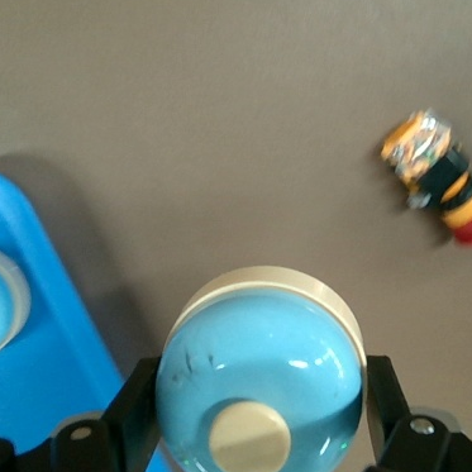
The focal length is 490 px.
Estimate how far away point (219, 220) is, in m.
0.282
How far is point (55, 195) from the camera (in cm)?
26.8
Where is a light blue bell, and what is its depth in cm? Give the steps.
Position in the image: (258, 400)
Edges: (156, 383), (363, 383)
Size in the image = 363 - 156 = 207 px
Real size ~ 5.7 cm
Distance from the camera = focal length * real size / size in the image = 490 * 5.7 / 207 = 13.5 cm
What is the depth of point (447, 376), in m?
0.316
